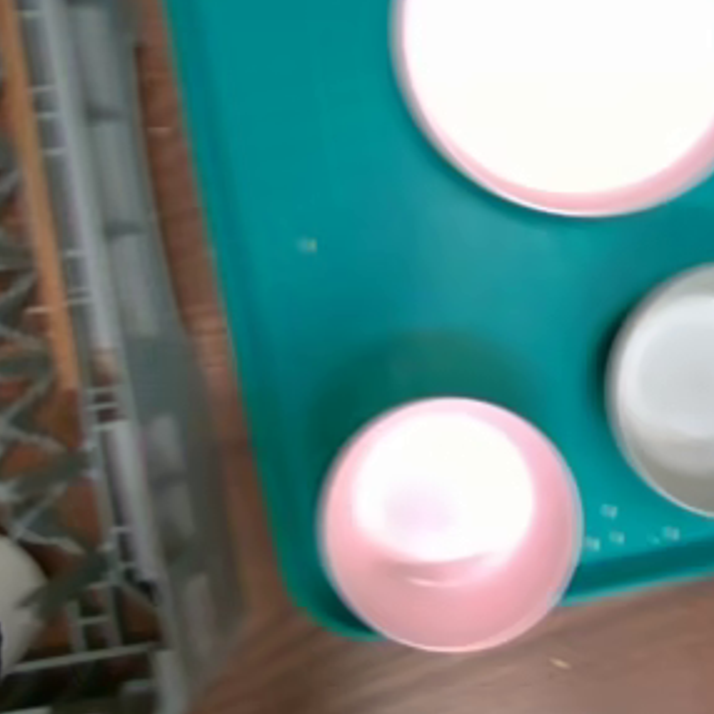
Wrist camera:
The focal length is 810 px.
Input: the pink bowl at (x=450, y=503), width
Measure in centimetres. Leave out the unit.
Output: 12
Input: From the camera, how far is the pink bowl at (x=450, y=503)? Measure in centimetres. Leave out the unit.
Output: 40
